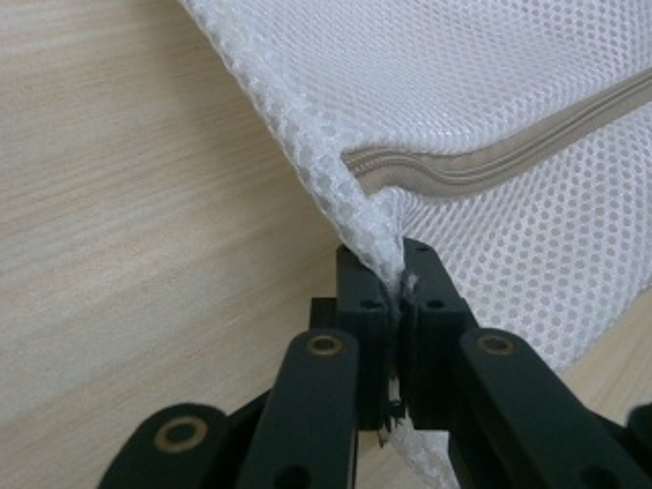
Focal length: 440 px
Question: What's the camera depth reading for pixel (276, 227) (centimeters)?
Answer: The distance between the lens and pixel (276, 227) is 13.0 centimeters.

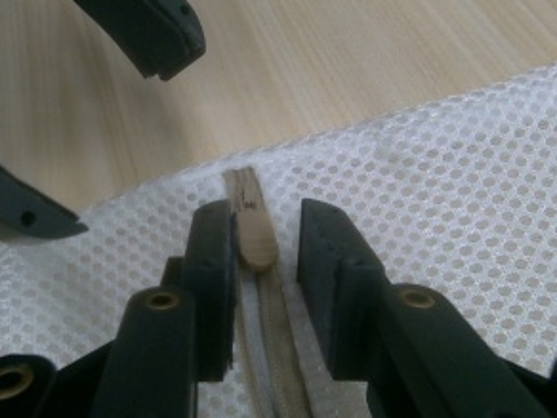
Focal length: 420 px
Question: What's the camera depth reading for pixel (397, 191) (centimeters)?
Answer: The distance between the lens and pixel (397, 191) is 12.3 centimeters.

